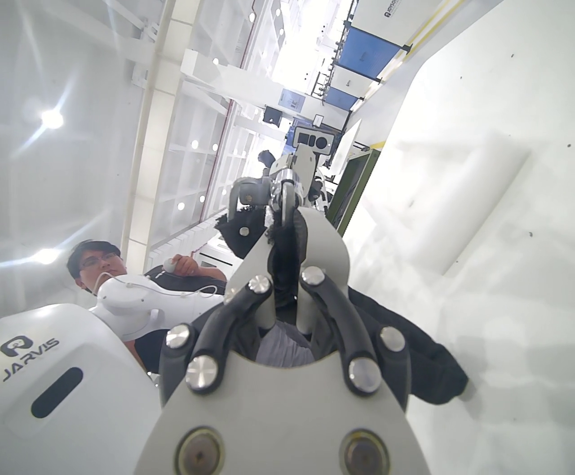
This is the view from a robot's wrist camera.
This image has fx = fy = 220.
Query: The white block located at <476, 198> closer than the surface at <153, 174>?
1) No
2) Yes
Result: 2
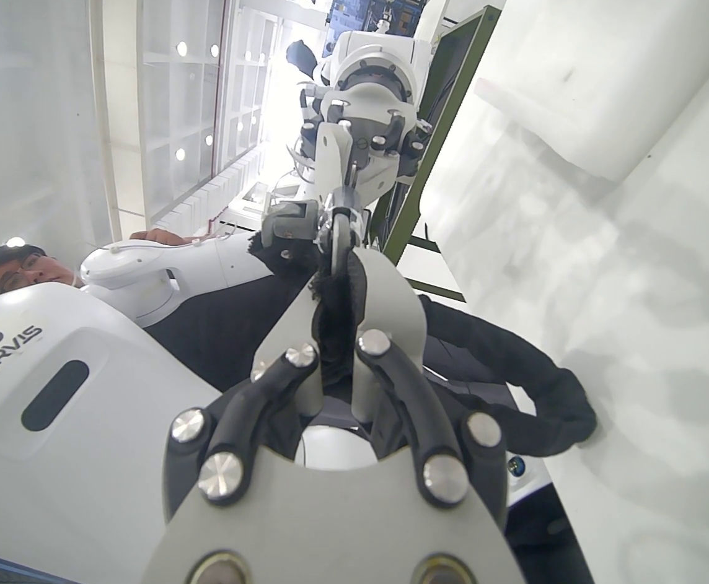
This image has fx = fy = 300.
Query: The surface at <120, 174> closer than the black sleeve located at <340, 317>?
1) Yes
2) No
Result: 2
